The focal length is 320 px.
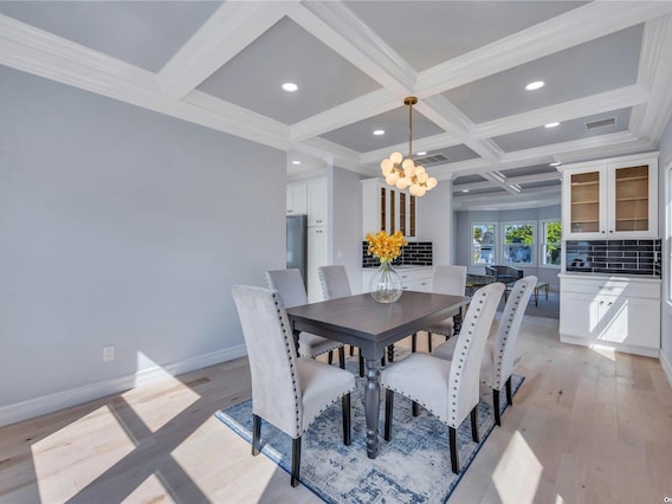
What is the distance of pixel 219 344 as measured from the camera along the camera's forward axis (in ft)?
10.9

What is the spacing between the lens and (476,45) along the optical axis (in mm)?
2246

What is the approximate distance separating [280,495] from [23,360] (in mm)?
2069

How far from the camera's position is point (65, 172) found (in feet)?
7.70

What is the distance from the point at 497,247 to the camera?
9.69m

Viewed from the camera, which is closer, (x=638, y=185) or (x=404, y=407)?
(x=404, y=407)

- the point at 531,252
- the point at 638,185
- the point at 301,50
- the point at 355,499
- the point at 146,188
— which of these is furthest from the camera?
the point at 531,252

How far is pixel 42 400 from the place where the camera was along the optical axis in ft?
7.43

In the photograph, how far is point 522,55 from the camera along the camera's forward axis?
7.21 ft

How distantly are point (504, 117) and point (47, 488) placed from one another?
4597mm

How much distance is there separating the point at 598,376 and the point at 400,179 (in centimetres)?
263

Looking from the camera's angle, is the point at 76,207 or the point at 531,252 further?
the point at 531,252

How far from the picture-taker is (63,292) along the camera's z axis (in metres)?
2.35

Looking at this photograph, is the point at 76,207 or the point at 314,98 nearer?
the point at 76,207

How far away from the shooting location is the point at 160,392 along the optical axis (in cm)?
264

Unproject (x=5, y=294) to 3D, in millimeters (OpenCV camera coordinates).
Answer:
(-2248, 285, 2122)

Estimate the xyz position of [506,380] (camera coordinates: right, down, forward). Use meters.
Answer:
(1.26, 0.95, 2.40)

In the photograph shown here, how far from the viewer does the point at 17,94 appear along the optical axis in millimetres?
2147

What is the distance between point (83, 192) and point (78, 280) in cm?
68

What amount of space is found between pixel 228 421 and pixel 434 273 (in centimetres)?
253

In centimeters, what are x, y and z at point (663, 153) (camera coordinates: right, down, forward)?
(340, -103, 344)

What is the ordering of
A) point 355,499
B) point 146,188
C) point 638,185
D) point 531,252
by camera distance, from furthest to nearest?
point 531,252 → point 638,185 → point 146,188 → point 355,499

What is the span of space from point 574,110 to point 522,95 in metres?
0.62
